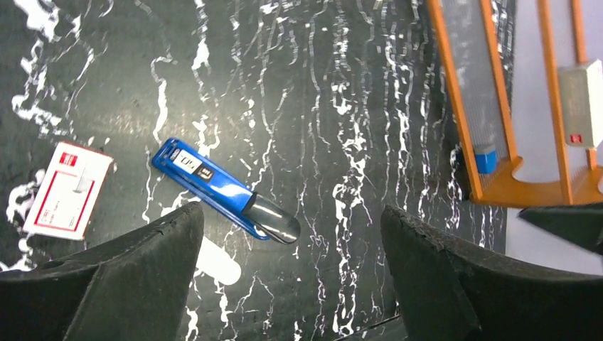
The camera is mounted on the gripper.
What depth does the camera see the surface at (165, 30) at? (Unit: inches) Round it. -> 11 inches
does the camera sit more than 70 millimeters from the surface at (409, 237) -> yes
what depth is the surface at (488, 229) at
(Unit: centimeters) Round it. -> 66 centimeters
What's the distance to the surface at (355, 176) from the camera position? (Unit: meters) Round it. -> 0.43 meters
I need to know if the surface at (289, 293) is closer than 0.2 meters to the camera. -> no
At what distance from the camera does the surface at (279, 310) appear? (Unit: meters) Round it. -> 0.37 meters
